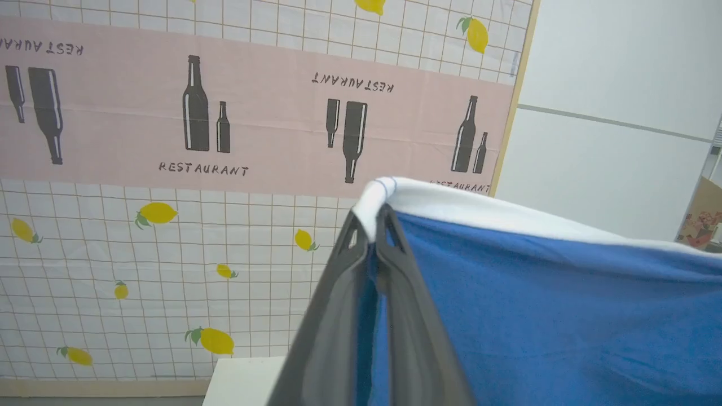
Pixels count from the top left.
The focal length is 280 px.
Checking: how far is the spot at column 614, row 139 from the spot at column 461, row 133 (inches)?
19.9
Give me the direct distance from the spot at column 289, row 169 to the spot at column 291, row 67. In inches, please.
8.2
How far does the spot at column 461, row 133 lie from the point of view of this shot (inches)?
26.4
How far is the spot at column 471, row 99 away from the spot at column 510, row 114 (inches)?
4.4
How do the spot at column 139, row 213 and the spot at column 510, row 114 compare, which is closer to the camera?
spot at column 139, row 213
